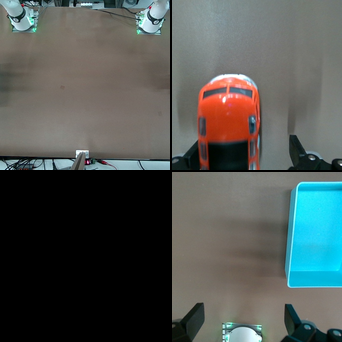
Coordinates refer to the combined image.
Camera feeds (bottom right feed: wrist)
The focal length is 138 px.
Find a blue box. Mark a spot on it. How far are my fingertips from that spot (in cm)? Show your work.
Where the fingertips would meet: at (245, 307), depth: about 16.4 cm
Blue box: at (324, 232), depth: about 49.0 cm
Forward = object depth - fingertip depth = 49.0 - 16.4 = 32.6 cm
Right of the fingertips: about 26.3 cm
Down from the fingertips: about -15.0 cm
Distance = sqrt(forward^2 + right^2 + down^2) = sqrt(32.6^2 + 26.3^2 + (-15.0)^2) = 44.5 cm
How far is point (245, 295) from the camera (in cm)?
60.5
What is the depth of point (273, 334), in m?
0.697
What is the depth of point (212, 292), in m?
0.601
